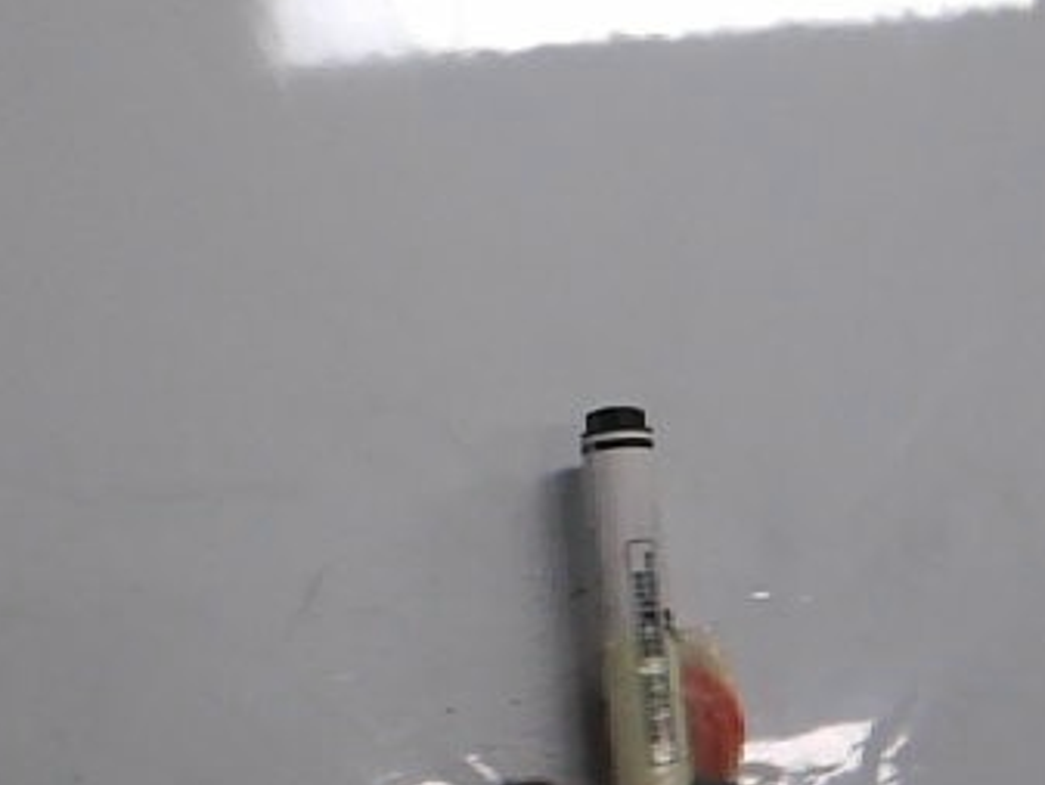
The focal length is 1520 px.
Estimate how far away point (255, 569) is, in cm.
30.2
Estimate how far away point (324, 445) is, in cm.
31.0
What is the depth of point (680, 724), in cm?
30.1
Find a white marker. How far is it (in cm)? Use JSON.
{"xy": [637, 640], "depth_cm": 30.2}
